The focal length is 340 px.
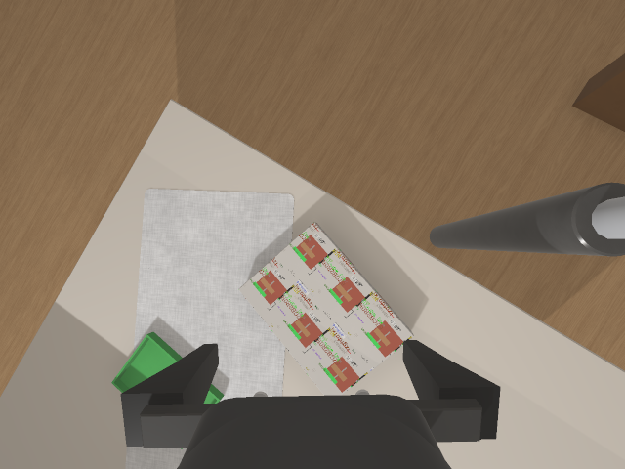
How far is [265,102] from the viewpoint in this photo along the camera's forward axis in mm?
1493

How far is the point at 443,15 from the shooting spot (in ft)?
4.55

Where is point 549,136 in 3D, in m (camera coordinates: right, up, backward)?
(0.904, 0.375, -1.316)

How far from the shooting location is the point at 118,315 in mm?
535

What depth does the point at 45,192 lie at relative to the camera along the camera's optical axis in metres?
1.65

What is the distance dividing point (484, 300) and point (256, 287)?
30.5 centimetres

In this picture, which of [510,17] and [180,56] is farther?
[180,56]

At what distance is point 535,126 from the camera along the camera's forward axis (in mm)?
1324

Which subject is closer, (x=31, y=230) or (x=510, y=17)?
(x=510, y=17)

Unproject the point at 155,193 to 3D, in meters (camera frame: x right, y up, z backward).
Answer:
(-0.241, 0.062, -0.530)

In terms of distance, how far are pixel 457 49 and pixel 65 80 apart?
1779mm

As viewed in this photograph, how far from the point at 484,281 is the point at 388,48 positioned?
101.7 cm

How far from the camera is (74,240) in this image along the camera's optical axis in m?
1.62

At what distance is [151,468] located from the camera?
518 mm

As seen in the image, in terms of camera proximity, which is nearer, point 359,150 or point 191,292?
point 191,292

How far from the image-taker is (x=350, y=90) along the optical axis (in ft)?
4.72

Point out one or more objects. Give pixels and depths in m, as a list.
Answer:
- box [325,312]: 0.458 m

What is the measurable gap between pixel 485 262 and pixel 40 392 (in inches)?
53.78
